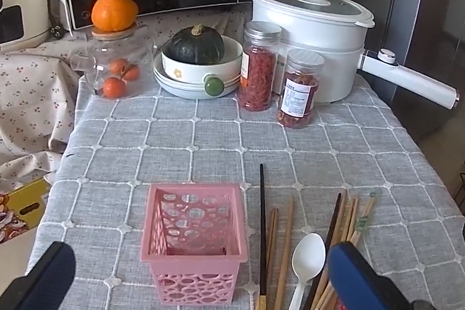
Figure out the length of the squash at [198, 46].

104 millimetres

Width of the pink perforated basket at [193, 246] please.

76 millimetres

I'd like the distance from the camera to the white spoon at [307, 262].

293 millimetres

In the actual world, the squash at [198, 46] is how far from the pink perforated basket at [193, 246]?

339 millimetres

Identify the one closer to the camera: the pink perforated basket at [193, 246] or the squash at [198, 46].

the pink perforated basket

